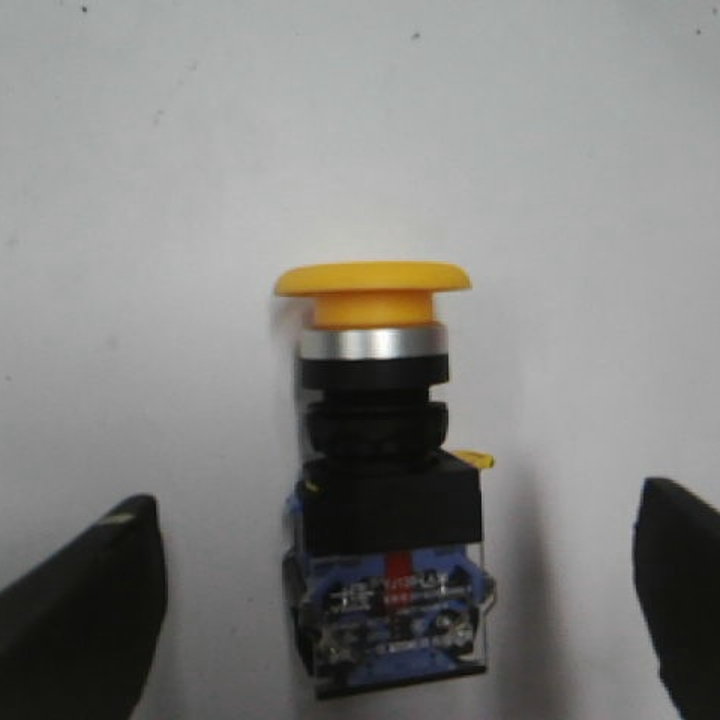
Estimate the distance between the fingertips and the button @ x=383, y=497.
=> 1 cm
